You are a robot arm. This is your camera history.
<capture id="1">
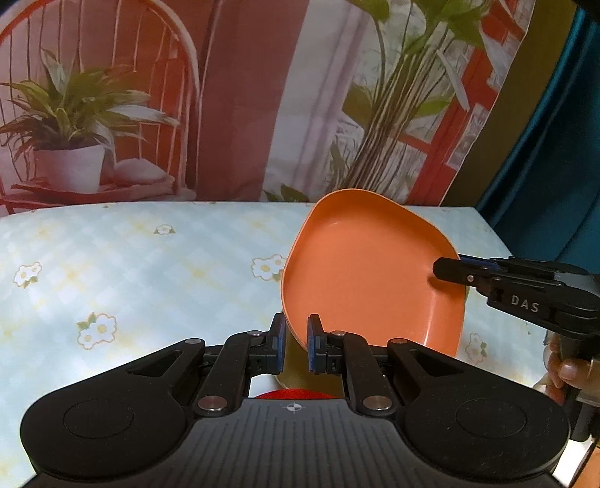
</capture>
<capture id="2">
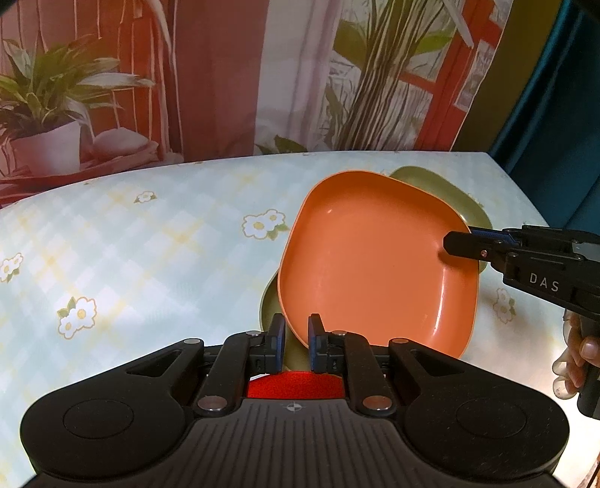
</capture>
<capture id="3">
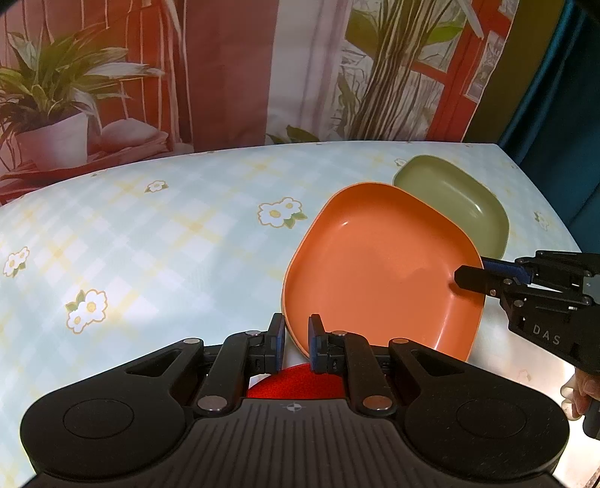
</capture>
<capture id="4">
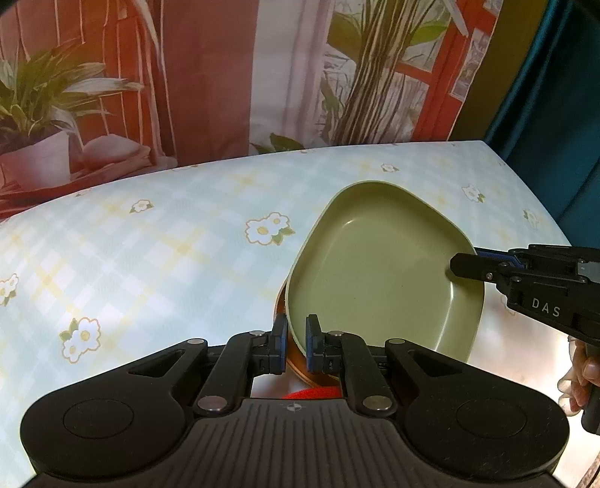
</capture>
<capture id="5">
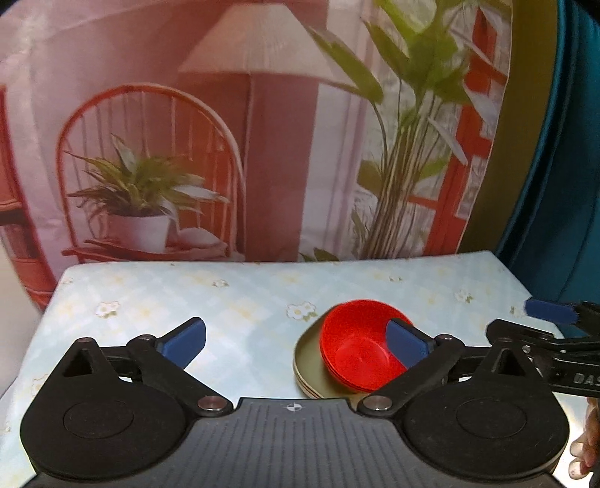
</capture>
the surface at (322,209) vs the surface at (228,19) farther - The surface at (322,209)
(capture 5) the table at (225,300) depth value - 42 cm
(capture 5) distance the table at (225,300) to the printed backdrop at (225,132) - 27 cm
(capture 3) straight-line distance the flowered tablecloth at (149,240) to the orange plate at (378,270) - 20 cm
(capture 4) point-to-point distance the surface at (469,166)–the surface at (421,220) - 31 cm
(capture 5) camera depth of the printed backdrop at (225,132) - 42 cm
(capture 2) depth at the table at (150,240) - 25 cm
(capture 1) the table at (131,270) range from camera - 27 cm
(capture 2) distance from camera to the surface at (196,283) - 23 cm
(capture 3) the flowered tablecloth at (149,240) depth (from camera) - 23 cm
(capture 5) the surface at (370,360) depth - 31 cm
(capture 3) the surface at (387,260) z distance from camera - 21 cm
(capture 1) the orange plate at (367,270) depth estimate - 20 cm
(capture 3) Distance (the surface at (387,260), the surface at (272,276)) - 9 cm
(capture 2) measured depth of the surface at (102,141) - 31 cm
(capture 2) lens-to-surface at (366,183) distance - 20 cm
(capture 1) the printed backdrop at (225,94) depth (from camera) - 33 cm
